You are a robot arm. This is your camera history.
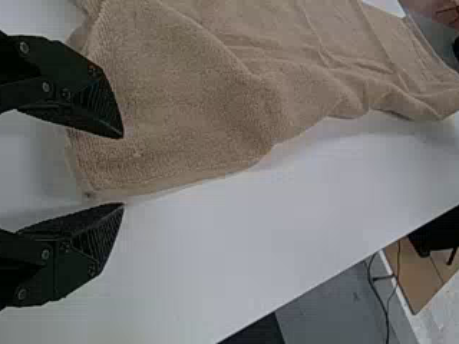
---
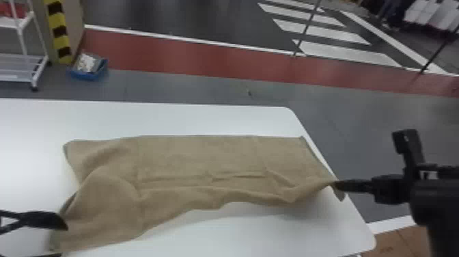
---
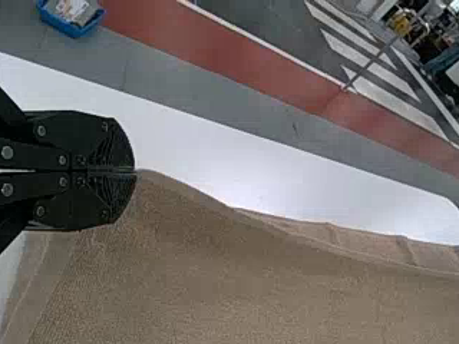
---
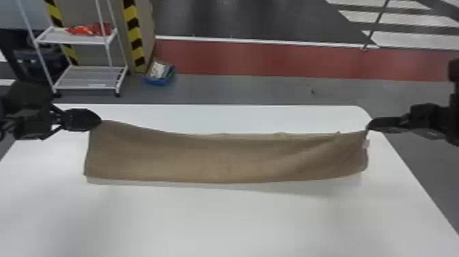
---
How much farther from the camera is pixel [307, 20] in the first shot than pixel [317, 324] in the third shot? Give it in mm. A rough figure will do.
113

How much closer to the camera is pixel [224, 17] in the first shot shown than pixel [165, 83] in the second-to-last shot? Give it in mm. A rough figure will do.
1498

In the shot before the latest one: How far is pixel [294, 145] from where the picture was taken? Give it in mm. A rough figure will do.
2202

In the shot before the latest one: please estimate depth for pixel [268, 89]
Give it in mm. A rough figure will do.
2508

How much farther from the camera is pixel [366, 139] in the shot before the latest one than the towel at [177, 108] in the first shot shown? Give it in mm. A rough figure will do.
2699

